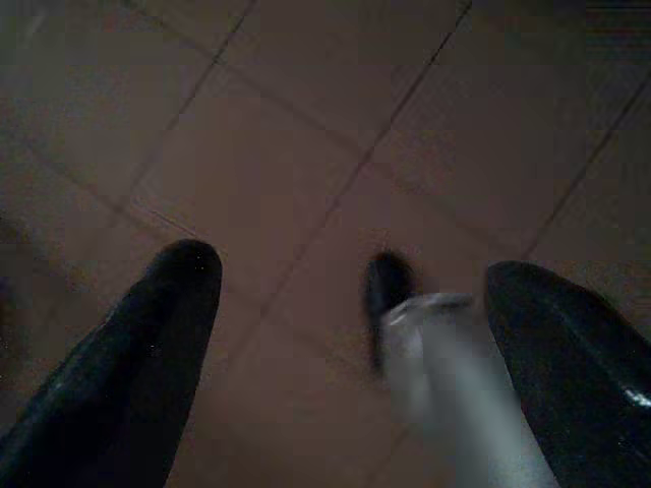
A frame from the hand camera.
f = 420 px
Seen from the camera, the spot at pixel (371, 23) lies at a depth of 635 millimetres.
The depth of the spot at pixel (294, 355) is 680 millimetres.
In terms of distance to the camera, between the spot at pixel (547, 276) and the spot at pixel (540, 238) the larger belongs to the spot at pixel (540, 238).
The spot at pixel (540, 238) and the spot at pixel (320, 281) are 344 millimetres apart.
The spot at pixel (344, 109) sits 650 millimetres from the camera.
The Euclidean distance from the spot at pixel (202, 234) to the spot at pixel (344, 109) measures 308 millimetres.
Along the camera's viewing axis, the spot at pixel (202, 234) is 688 millimetres out.
